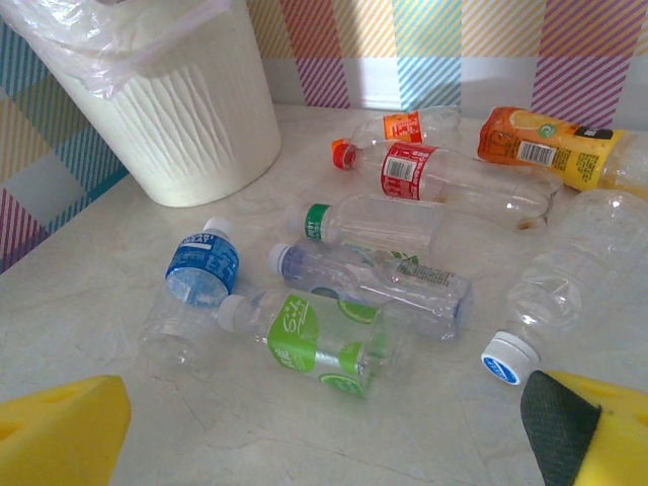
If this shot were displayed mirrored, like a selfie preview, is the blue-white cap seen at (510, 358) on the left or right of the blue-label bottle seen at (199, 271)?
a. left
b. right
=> a.
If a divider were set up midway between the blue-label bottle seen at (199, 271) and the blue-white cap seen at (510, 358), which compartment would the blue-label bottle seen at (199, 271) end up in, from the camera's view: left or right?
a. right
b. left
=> b.
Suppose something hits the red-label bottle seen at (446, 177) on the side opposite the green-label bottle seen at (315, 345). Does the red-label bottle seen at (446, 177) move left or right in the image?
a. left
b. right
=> a.
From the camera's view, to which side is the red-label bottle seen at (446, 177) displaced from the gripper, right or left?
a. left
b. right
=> b.
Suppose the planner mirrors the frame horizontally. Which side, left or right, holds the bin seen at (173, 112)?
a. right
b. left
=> a.
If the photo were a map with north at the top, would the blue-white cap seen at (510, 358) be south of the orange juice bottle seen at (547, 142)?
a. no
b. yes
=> b.
